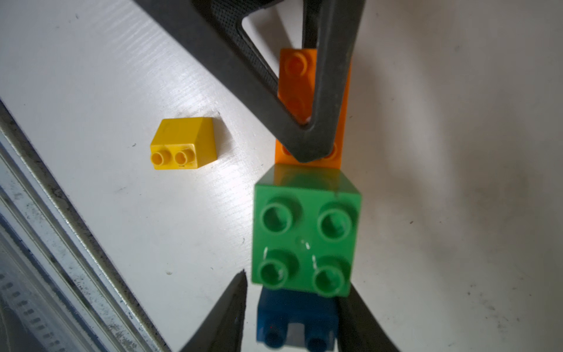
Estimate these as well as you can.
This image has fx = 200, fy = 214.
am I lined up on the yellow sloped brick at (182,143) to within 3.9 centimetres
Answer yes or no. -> No
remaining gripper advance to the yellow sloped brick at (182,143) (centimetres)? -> 5.9 centimetres
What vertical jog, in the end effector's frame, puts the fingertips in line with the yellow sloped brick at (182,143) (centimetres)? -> Up by 4.7 centimetres
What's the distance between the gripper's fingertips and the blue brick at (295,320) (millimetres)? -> 24 millimetres
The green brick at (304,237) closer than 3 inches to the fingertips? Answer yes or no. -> Yes
